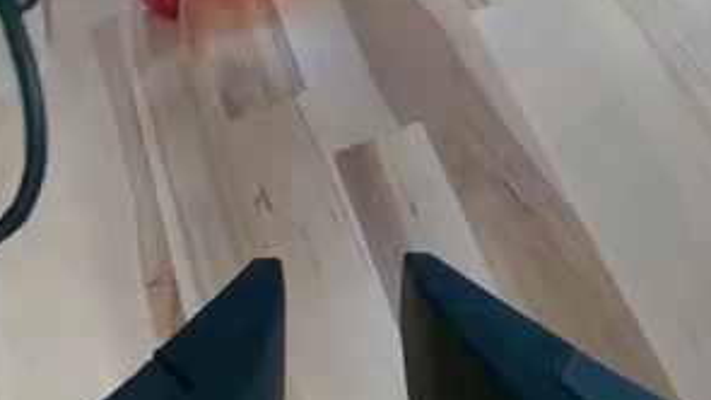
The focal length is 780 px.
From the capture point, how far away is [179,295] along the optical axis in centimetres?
35.6

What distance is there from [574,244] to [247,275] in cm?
26.2

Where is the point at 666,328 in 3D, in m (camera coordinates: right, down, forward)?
(0.119, 0.049, 0.319)

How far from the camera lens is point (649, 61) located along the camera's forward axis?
368 mm

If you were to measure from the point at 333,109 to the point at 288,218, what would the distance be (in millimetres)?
60

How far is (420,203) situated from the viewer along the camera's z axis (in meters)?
0.36

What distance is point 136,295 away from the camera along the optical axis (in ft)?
1.18

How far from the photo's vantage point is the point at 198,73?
16.07 inches

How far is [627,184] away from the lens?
0.34m

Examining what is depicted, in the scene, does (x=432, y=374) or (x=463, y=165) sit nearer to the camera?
(x=432, y=374)

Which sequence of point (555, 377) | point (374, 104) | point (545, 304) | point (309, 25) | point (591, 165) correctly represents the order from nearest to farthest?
point (555, 377) → point (545, 304) → point (591, 165) → point (374, 104) → point (309, 25)

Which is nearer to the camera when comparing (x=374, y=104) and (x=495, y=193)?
(x=495, y=193)

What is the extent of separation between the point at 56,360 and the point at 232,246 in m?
0.10

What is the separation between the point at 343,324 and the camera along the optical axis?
0.34 meters

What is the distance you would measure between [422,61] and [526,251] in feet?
0.36

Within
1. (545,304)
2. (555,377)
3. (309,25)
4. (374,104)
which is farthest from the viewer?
(309,25)

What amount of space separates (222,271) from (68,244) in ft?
0.28

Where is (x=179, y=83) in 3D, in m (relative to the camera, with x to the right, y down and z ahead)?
(-0.095, -0.063, 0.408)

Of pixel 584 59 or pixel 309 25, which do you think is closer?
pixel 584 59

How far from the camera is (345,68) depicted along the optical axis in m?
0.39

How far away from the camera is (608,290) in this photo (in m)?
0.33

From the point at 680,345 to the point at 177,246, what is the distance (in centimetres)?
21.7

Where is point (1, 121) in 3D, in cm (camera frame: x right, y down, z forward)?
(-20.0, -4.4, 41.8)
